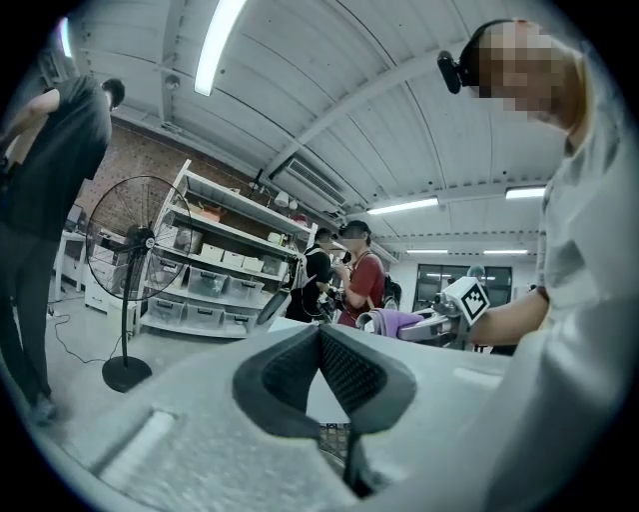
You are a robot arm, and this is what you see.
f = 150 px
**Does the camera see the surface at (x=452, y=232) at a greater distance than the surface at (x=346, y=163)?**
Yes

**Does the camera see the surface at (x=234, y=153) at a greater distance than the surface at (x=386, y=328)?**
Yes

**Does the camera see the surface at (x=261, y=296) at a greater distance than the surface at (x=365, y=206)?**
No

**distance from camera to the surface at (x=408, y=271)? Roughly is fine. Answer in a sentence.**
The camera is separated from the surface at (x=408, y=271) by 5.1 meters.

